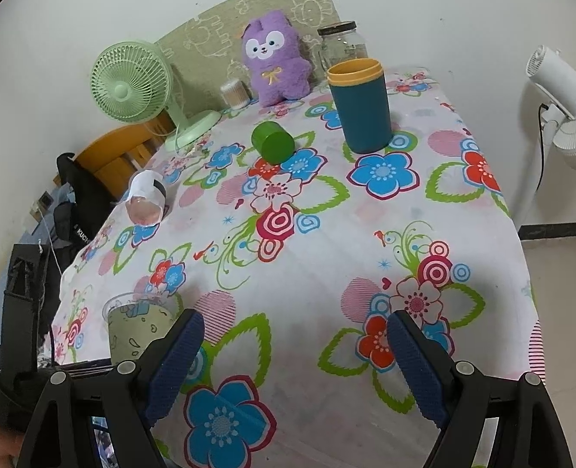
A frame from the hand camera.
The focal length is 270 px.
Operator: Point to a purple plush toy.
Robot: x=273, y=63
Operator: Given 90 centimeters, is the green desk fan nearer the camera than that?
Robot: yes
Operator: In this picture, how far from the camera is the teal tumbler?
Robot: 25.6 centimeters from the camera.
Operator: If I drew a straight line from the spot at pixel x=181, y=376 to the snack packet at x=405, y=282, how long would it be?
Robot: I can't spot any snack packet.
